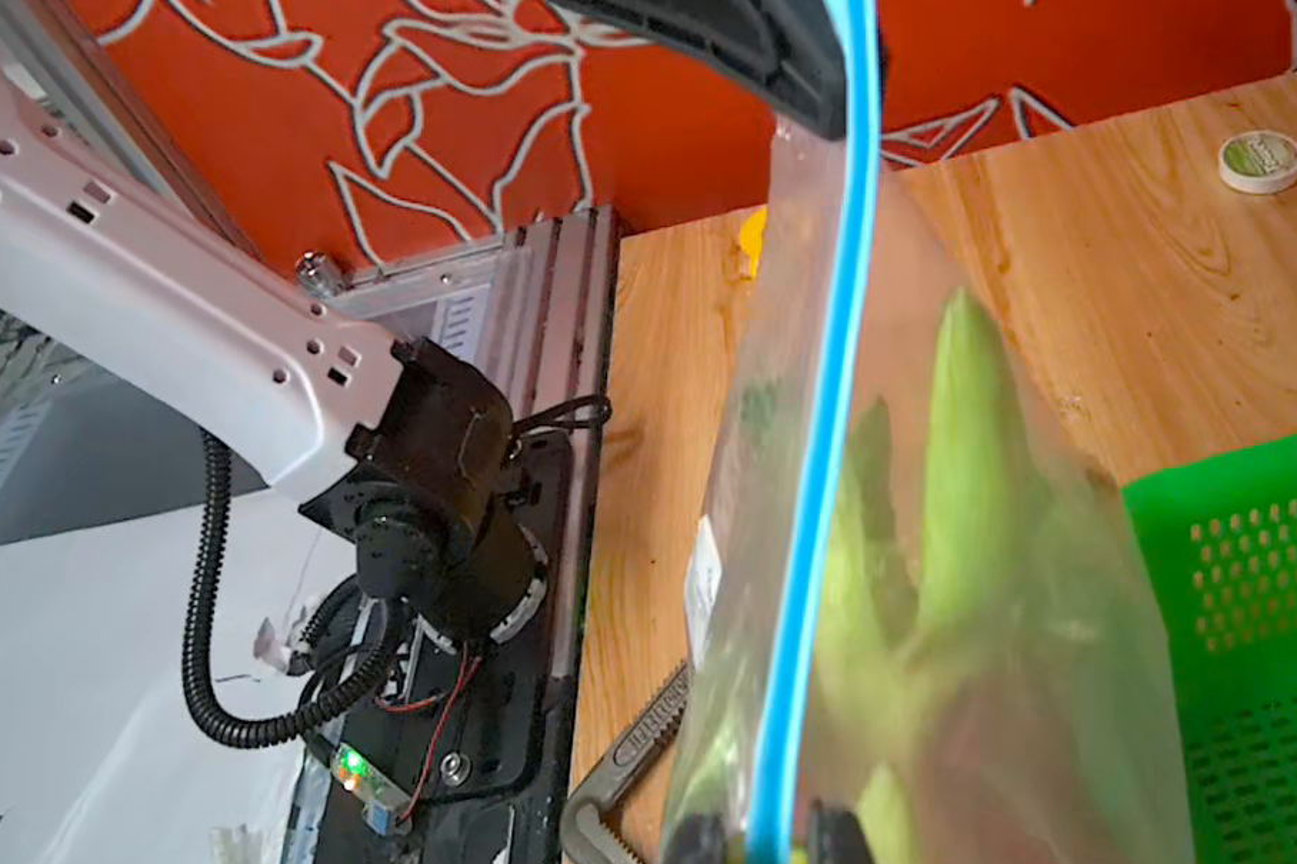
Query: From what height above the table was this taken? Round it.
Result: ~0.41 m.
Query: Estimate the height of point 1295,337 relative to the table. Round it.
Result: ~0.00 m.
